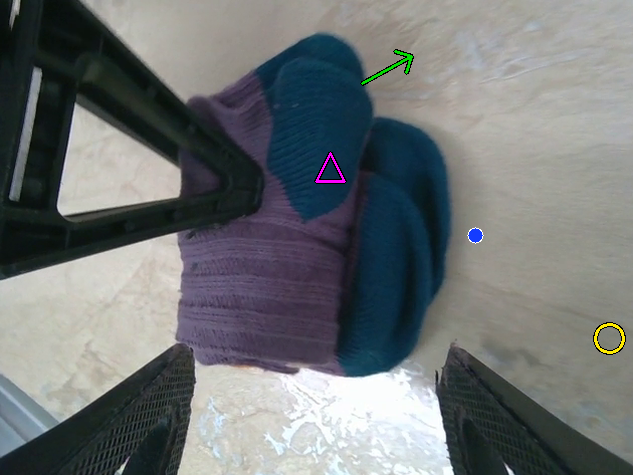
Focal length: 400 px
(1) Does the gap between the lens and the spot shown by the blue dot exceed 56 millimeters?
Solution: yep
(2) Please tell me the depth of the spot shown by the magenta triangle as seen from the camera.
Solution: about 120 millimeters
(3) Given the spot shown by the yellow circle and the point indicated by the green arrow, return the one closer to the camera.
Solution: the spot shown by the yellow circle
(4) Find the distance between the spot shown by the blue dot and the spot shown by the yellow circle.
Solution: about 47 millimeters
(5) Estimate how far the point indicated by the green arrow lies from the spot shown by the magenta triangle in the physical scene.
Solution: about 61 millimeters
